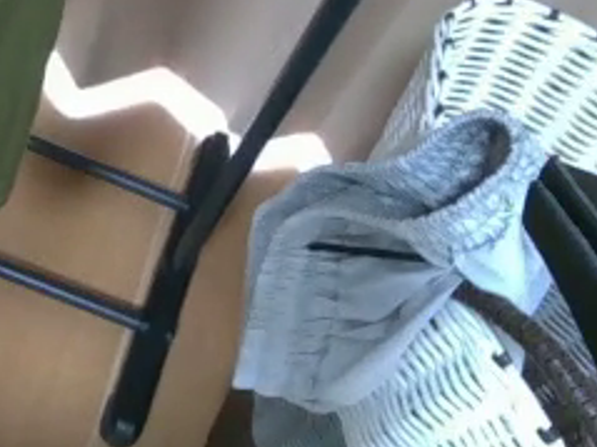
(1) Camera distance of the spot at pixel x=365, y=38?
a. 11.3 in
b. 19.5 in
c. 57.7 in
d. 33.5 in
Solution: d
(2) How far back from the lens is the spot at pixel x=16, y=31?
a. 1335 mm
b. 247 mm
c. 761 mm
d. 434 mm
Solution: d
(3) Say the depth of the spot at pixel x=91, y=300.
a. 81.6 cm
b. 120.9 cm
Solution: a
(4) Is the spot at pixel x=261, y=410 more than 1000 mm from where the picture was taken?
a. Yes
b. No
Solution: b
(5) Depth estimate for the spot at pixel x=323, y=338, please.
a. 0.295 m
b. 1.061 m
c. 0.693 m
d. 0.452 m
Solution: d
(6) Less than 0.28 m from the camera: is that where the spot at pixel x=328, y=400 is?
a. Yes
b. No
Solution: b
